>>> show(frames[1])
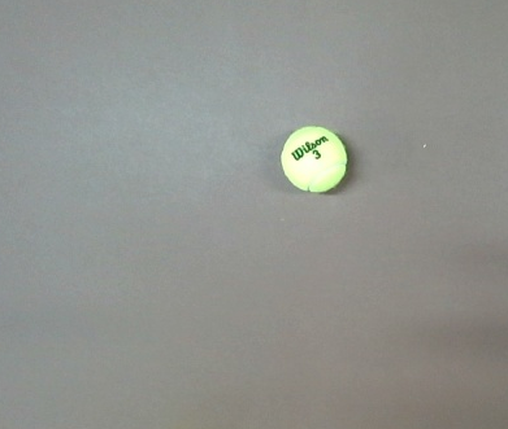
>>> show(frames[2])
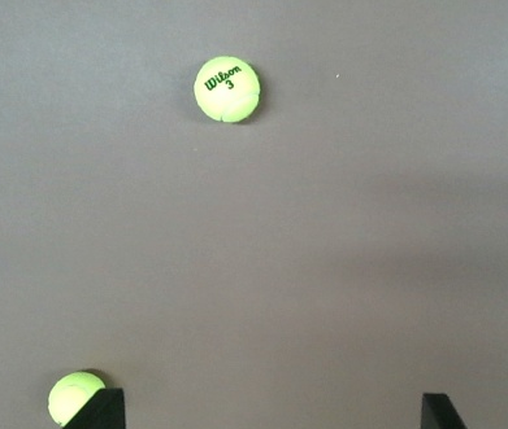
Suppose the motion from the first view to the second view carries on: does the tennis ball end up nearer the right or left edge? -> left
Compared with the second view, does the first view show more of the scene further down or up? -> up
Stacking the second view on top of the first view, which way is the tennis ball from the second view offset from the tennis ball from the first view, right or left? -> left
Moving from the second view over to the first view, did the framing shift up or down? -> up
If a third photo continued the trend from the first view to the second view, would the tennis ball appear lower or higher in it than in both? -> higher
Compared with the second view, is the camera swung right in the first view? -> no
